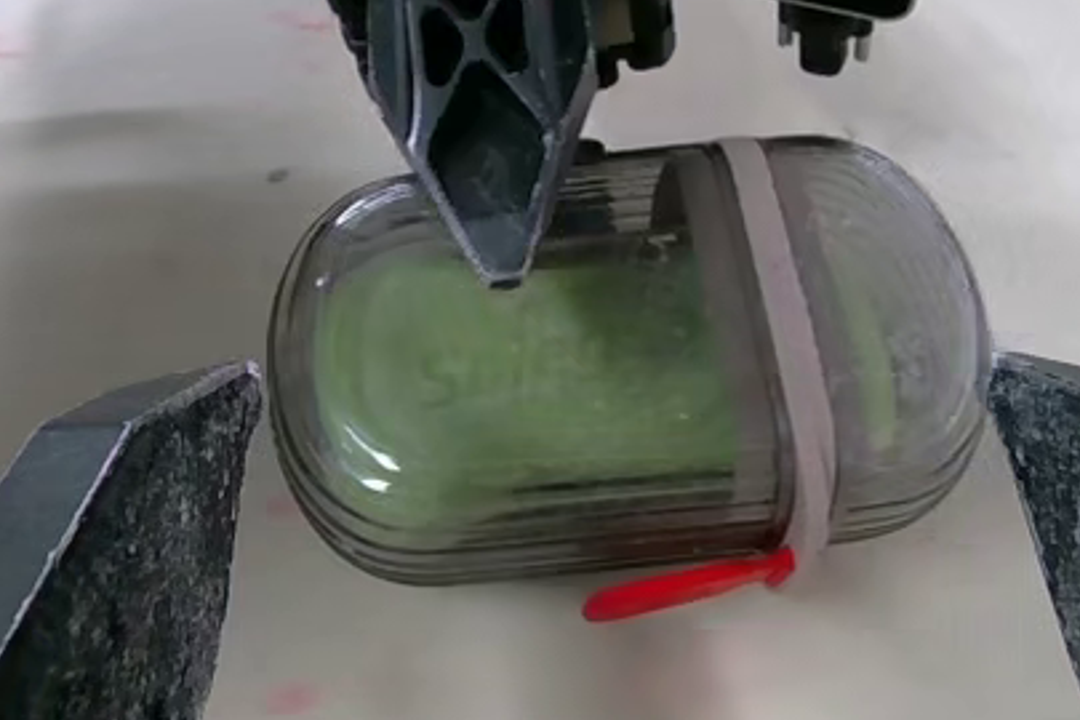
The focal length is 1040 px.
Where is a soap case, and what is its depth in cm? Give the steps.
Location: (548, 388)
Endpoints: (605, 155), (650, 569)
Size in the image = √((650 − 605)² + (569 − 155)²) = 416 px
Physical size ≈ 6.5 cm
Depth = focal length × physical size ÷ size in the image = 1040 × 6.5 ÷ 416 = 16.2 cm
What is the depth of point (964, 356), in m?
0.154
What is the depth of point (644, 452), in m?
0.146
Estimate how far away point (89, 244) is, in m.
0.222
